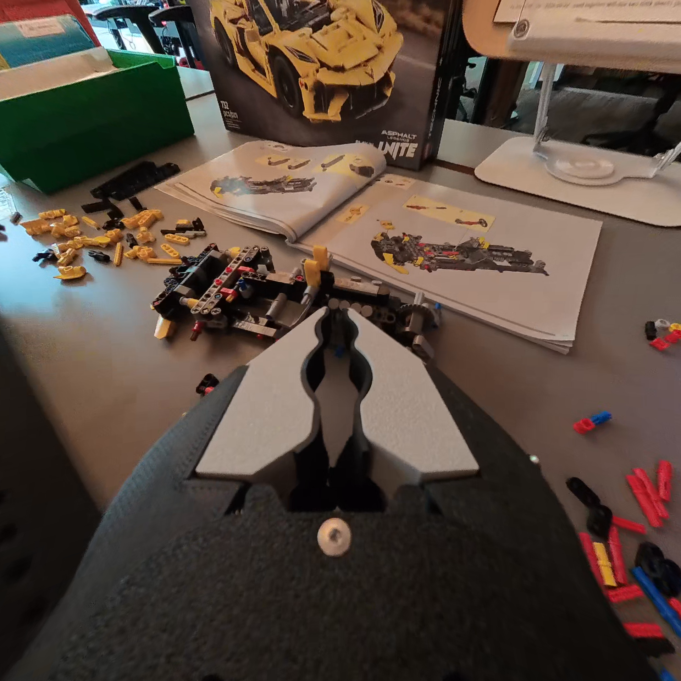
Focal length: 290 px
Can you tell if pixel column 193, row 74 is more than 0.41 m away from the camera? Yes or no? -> Yes
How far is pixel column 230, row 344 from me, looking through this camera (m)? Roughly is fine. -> Approx. 0.23 m
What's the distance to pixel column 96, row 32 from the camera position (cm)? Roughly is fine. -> Approx. 327 cm
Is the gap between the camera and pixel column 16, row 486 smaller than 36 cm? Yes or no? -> Yes
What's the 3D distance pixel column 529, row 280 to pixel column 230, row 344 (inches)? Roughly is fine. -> Approx. 10 in
